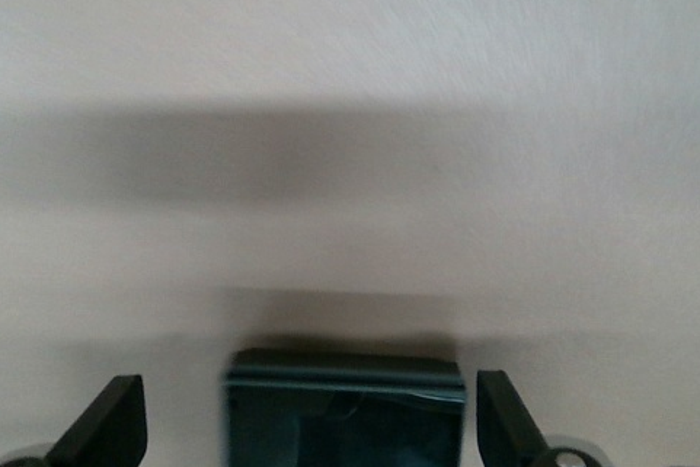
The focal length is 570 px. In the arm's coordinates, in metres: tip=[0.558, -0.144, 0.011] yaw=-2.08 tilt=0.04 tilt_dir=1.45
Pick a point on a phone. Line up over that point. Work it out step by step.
Phone: at (345, 440)
Going straight down, the gripper lands at: (311, 383)
Gap right in the picture: about 0.010 m
Gap up in the picture: about -0.017 m
Picture right, in the arm's axes = (cos(yaw), sin(yaw)) = (cos(-2.08), sin(-2.08)) = (-0.487, -0.873)
Picture up, in the arm's axes = (-sin(yaw), cos(yaw)) = (0.873, -0.487)
Move = gap right * picture right + gap up * picture up = 0.010 * (-0.487, -0.873) + (-0.017) * (0.873, -0.487) = (-0.020, 0.000) m
Goal = tip + move = (0.558, -0.144) + (-0.020, 0.000) = (0.538, -0.144) m
Length of the move = sqrt((-0.020)^2 + 0.000^2) = 0.02000 m
Lined up to begin with (within 0.02 m)? 0.02000 >= 0.02, so no
